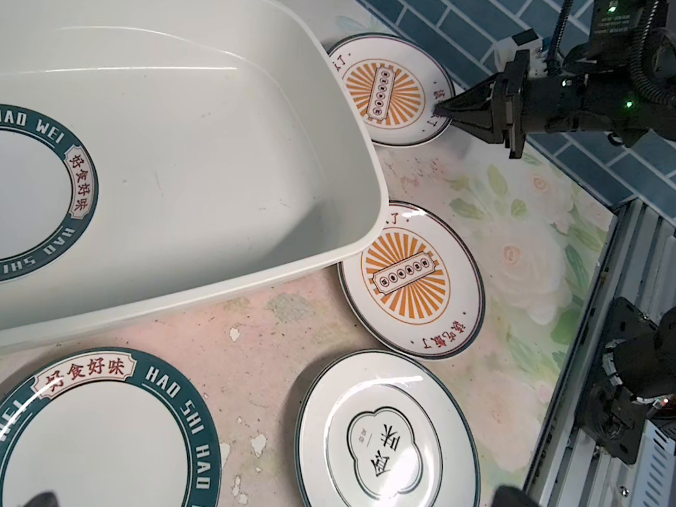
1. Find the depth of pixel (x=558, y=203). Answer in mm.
694
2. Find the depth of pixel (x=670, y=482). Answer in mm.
543
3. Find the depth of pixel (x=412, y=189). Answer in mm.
587
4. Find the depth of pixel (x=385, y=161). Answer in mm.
590
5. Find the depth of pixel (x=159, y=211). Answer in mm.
418
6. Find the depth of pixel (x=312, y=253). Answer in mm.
470
